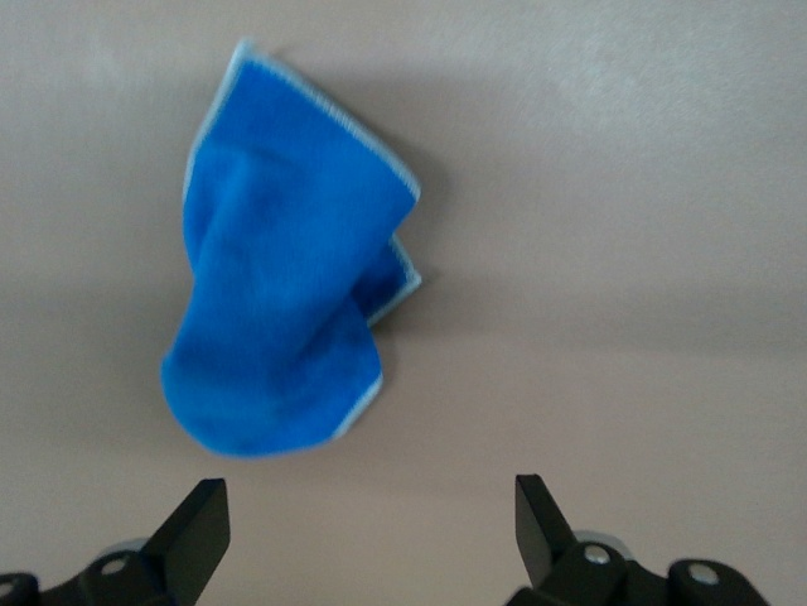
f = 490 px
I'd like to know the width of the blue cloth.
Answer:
130 mm.
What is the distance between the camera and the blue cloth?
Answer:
245 mm.
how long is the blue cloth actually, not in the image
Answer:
220 mm.
